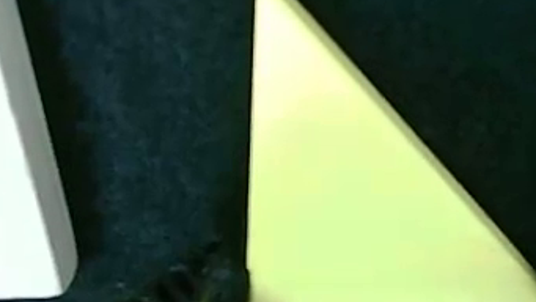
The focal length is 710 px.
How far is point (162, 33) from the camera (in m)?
0.101
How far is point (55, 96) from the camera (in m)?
0.106
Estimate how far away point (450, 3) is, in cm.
9.9
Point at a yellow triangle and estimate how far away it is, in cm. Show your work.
Pixel: (390, 285)
Opposite edges: (248, 234), (509, 244)
Size in the image = √((509 - 248)² + (244 - 234)²) = 261 px
Real size ≈ 4.0 cm
Depth = focal length × real size / size in the image = 710 × 4.0 / 261 = 10.9 cm
